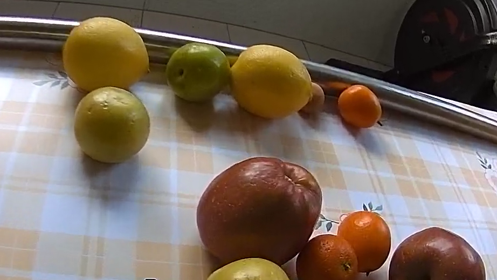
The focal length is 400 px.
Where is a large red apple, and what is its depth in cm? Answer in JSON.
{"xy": [260, 207], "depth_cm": 19.8}
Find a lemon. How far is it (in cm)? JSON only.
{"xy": [101, 54], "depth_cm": 25.3}
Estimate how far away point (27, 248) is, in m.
0.202
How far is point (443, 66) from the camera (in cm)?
107.2
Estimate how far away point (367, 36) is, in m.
1.417
